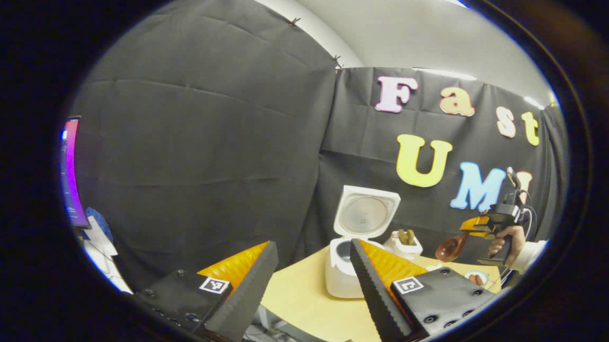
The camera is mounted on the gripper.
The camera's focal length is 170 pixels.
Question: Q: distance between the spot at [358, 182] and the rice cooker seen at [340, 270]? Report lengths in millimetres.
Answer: 836

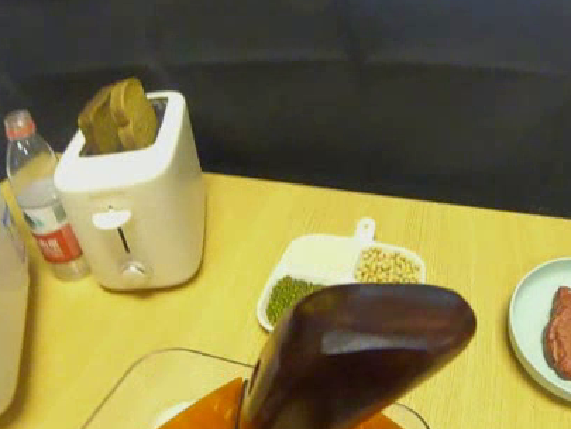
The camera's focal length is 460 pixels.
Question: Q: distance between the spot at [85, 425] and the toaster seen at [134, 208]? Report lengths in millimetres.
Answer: 221

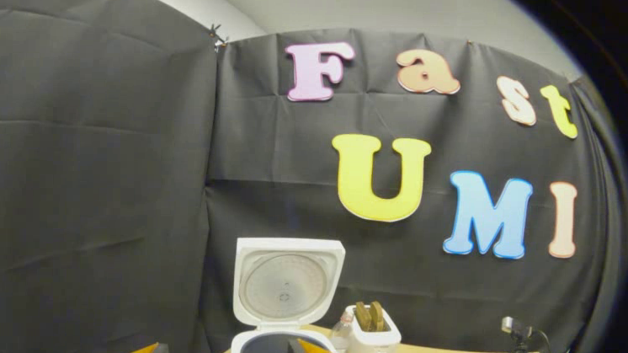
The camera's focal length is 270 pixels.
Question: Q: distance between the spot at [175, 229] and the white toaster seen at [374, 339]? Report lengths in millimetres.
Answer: 885

